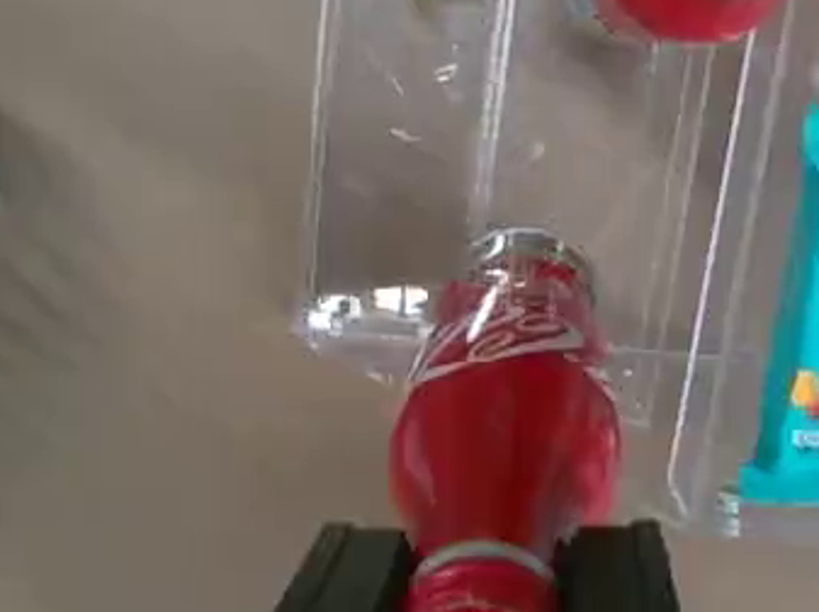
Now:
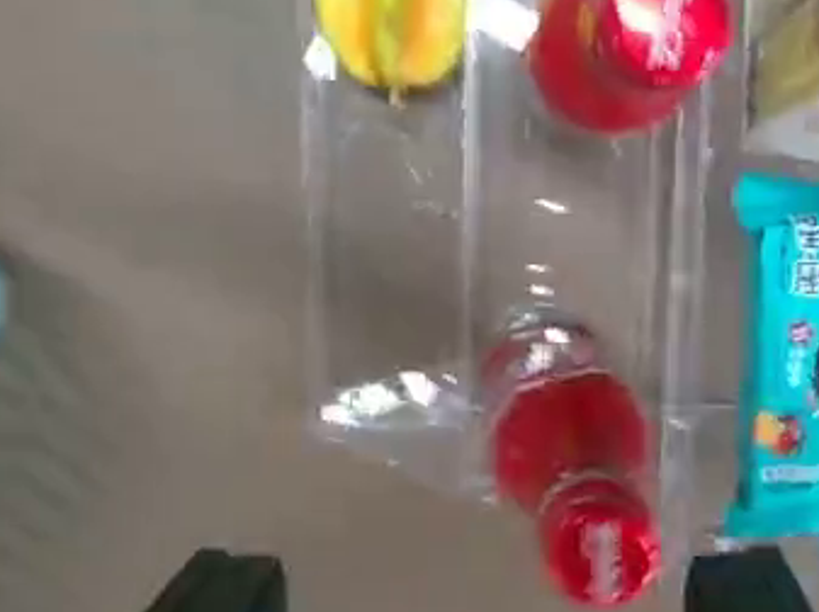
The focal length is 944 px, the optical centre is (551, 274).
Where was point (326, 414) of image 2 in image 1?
[312, 319]
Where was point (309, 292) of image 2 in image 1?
[305, 186]
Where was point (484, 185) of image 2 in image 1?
[507, 94]
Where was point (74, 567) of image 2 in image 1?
[22, 449]
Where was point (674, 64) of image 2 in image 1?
out of view
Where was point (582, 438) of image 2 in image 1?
moved
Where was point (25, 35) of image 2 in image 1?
out of view
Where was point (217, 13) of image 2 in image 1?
out of view
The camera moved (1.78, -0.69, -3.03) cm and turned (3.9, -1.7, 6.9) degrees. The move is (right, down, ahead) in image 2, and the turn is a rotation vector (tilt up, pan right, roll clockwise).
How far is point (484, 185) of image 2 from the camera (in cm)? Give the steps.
Match in image 1: (507, 94)
Lens distortion: small
Without the rotation = (507, 94) rotated by (-3.9, 1.7, -6.9) degrees = (518, 165)
Parallax in x = 518 - 484 = 34 px
Pixels from centre = 518 - 551 = -33 px
Depth = (focal length * move right - pixels from centre * move ahead) / parallax = (944 * 1.78 - (-33) * (-3.03)) / 34 = (1680.32 - 99.99) / 34 = 1580.33 / 34 = 46.5 cm
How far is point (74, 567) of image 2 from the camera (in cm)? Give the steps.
Match in image 1: (22, 449)
Lens distortion: small
Without the rotation = (22, 449) rotated by (-3.9, 1.7, -6.9) degrees = (78, 574)
Parallax in y = 574 - 567 = 7 px, too small to triangulate
Depth ~ 47.7 cm
